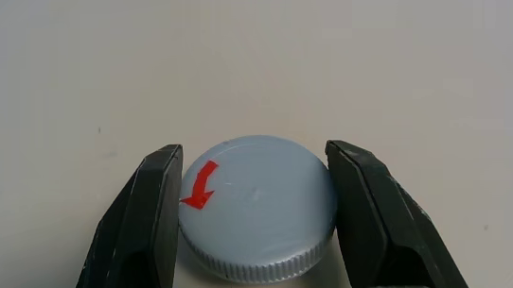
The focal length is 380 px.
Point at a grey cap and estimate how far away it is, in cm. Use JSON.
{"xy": [256, 208], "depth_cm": 10.9}
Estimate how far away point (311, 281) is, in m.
0.12
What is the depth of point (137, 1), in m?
0.24
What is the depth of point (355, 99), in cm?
15.7
